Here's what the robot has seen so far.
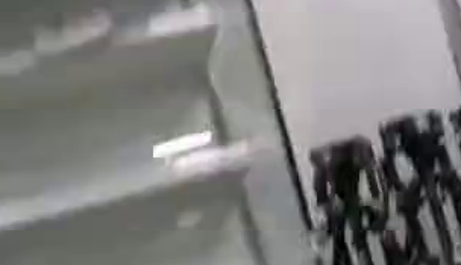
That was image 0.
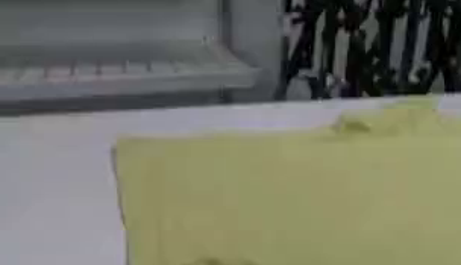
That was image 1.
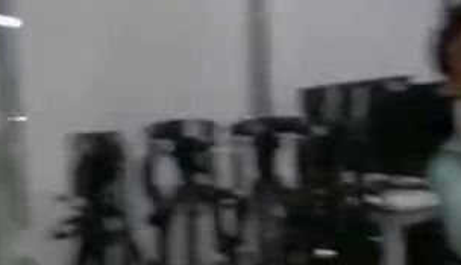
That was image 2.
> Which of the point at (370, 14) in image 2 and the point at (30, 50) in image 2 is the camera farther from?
The point at (370, 14) in image 2.
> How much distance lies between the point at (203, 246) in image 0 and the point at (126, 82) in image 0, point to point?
Roughly 1.6 ft.
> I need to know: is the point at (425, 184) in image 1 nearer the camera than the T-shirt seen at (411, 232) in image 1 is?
Nope.
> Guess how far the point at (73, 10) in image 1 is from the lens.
Roughly 4.5 ft.
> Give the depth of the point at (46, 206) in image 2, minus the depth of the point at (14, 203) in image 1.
3.5 ft.
